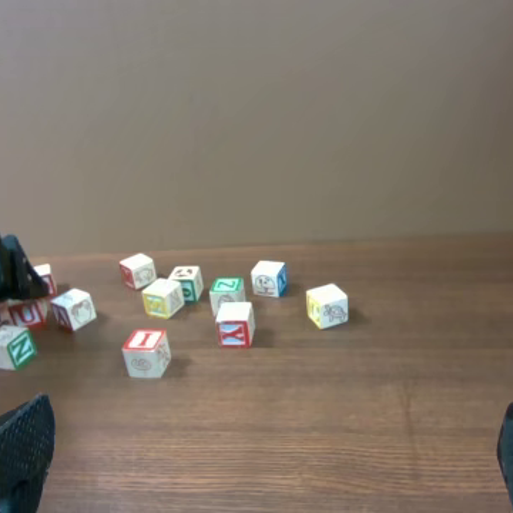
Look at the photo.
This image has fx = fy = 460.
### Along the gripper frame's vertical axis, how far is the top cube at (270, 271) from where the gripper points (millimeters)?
down 153 millimeters

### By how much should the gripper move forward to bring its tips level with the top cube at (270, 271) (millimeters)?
378 millimeters

